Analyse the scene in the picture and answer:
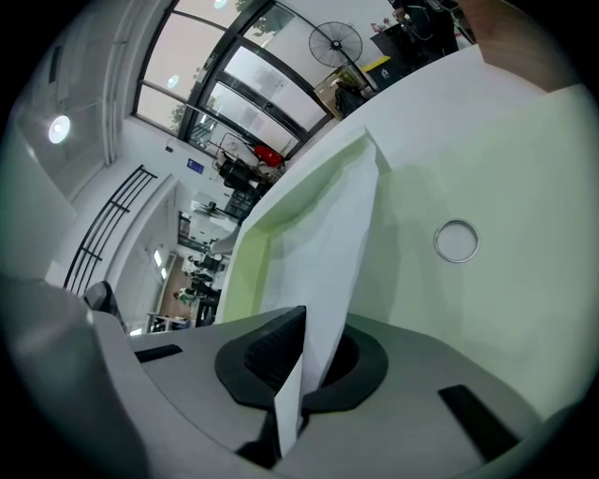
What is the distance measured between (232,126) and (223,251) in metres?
2.94

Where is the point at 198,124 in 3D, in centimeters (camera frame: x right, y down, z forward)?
(-236.8, -250.7, 214.7)

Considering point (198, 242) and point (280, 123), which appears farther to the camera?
point (198, 242)

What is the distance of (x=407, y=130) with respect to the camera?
0.12m

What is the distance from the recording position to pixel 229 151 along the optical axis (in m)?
2.48

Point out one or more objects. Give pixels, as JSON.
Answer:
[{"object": "metal ring", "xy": [456, 240]}, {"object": "paper", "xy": [339, 238]}, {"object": "green folder", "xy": [497, 159]}]

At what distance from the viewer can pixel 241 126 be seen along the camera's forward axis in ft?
7.79

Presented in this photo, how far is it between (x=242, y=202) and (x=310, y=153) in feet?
12.28

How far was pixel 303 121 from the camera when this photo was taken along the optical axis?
7.826 feet

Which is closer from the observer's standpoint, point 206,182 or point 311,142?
point 311,142

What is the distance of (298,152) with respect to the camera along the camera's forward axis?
2.86m

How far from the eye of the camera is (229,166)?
75.05 inches

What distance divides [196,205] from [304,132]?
3308 millimetres

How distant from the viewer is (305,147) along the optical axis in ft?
8.78

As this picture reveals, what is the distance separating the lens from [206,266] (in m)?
4.33

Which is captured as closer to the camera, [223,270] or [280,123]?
[280,123]

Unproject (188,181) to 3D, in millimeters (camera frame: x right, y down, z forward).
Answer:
(-3119, -1526, 2947)

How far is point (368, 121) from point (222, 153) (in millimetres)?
3272
